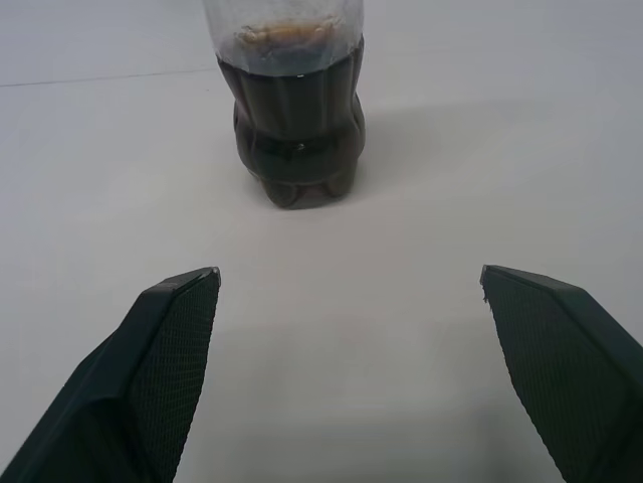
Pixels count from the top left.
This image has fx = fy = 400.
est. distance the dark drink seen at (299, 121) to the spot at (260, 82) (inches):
0.8
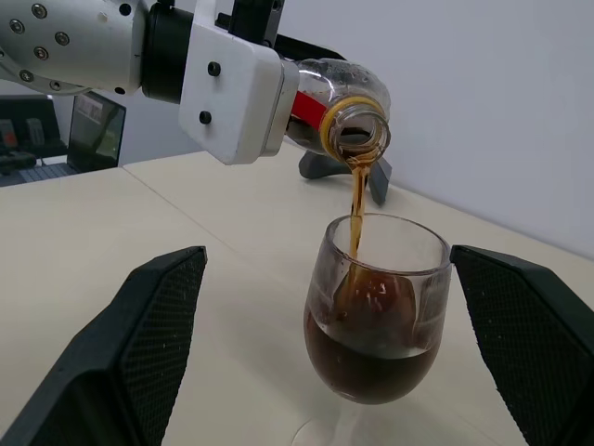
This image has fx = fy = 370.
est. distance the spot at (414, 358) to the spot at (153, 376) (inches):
5.8
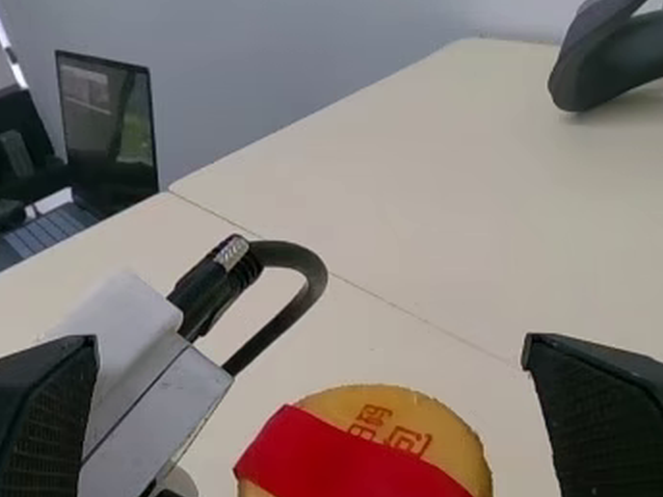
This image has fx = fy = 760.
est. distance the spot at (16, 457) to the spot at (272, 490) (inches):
1.2
